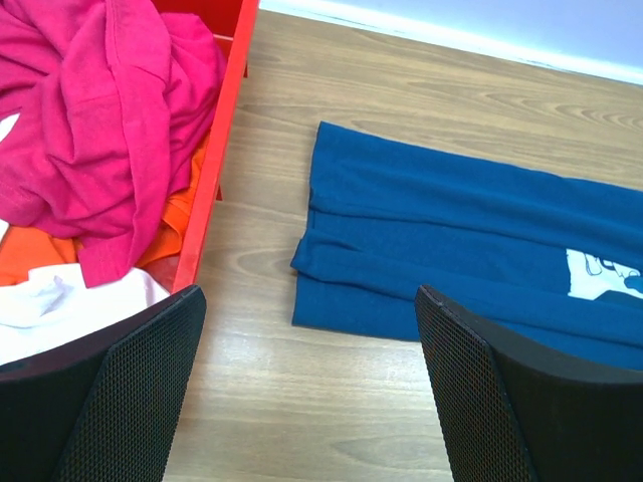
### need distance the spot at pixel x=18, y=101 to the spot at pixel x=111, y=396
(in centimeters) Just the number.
30.8

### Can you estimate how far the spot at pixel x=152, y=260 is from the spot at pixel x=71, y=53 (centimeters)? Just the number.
16.4

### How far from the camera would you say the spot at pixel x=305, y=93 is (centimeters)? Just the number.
42.8

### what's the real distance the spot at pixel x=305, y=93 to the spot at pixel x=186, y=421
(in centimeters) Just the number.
33.9

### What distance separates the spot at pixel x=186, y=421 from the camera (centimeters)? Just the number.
30.4

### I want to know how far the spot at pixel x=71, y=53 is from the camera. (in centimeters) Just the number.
28.0

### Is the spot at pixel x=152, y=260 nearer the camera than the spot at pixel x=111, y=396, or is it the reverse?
spot at pixel x=111, y=396

